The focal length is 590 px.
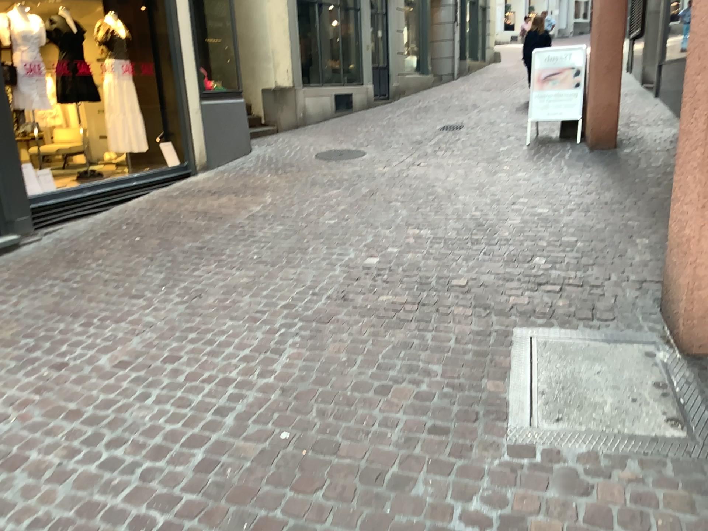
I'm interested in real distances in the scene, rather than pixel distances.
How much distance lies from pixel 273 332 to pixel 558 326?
1535mm

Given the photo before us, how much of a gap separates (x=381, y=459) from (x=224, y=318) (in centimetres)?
166

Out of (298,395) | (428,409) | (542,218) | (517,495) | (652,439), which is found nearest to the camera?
(517,495)

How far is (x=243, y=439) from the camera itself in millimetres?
2361

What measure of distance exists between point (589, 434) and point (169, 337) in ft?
7.35

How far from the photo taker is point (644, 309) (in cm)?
316

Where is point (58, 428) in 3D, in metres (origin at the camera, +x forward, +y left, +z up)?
(2.55, 1.26, -0.71)

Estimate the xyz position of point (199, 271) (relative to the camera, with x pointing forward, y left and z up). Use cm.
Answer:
(438, 111, -4)

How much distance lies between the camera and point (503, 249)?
4180mm

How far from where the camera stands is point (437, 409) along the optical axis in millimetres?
2455

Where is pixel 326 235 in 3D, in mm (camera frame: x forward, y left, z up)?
(4922, 181, 257)

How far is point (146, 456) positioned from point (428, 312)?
5.57 ft

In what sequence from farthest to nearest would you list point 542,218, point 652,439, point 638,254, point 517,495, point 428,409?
point 542,218
point 638,254
point 428,409
point 652,439
point 517,495

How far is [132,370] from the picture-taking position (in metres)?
3.00

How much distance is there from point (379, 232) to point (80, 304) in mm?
2303

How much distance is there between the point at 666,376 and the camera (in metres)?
2.55

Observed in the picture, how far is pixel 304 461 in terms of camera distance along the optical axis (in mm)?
2197

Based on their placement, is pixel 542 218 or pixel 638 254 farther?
pixel 542 218

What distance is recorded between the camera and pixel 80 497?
212 cm

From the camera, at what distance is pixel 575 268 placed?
374cm

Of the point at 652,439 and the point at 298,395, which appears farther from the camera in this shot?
the point at 298,395

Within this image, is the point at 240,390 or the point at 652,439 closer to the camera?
the point at 652,439

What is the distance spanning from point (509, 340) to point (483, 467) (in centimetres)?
101
